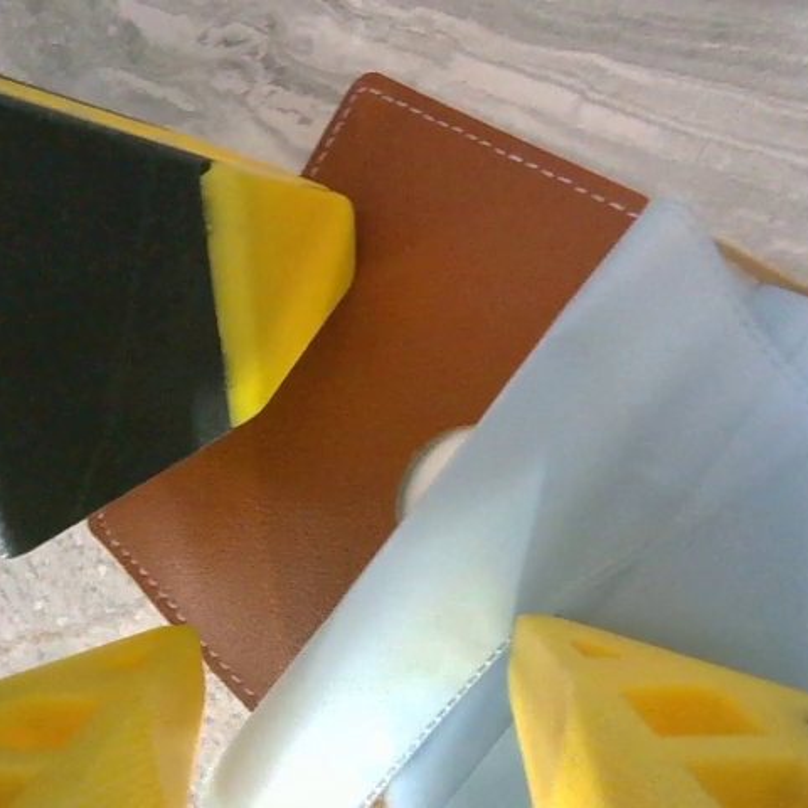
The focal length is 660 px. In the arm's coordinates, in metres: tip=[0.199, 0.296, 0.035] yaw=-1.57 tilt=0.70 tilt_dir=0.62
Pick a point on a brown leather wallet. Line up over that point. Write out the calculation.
Brown leather wallet: pixel (480, 231)
Going straight down, the gripper lands at: (359, 652)
Gap right in the image ≈ 0.016 m
Gap up in the image ≈ 0.066 m
Image right, in the arm's axes = (cos(yaw), sin(yaw)) = (cos(-1.57), sin(-1.57)) = (0.001, -1.000)
Image up, in the arm's axes = (-sin(yaw), cos(yaw)) = (1.000, 0.001)
Move = gap right × image right + gap up × image up = 0.016 × (0.001, -1.000) + 0.066 × (1.000, 0.001) = (0.066, -0.016) m
Goal = tip + move = (0.199, 0.296) + (0.066, -0.016) = (0.265, 0.280) m
Distance to move = √(0.066² + (-0.016)²) = 0.068 m
Already lined up (within 0.02 m)? 0.068 ≥ 0.02, so no
